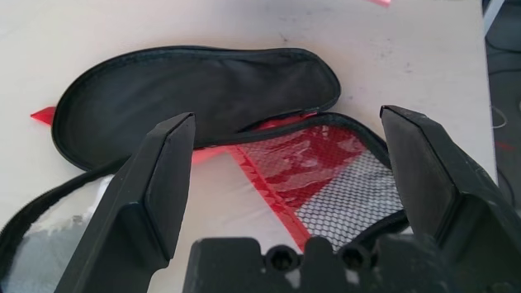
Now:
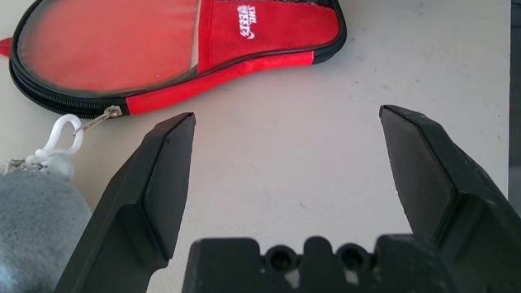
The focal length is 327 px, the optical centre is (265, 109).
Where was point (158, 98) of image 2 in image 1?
hidden
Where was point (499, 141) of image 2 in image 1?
hidden
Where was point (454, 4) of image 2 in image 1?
[440, 58]
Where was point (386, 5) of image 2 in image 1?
[378, 64]
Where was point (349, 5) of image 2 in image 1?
[345, 66]
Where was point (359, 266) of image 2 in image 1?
on the gripper
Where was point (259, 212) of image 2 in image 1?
hidden
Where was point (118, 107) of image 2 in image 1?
hidden
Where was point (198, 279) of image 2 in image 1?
on the gripper
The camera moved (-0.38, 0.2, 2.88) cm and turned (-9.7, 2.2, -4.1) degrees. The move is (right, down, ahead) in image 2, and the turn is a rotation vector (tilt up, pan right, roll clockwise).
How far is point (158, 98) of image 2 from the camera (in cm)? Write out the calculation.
In image 1: hidden, so can't triangulate
Depth ≈ 23.9 cm
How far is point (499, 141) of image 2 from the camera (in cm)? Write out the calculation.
In image 1: hidden, so can't triangulate
Depth ≈ 23.7 cm
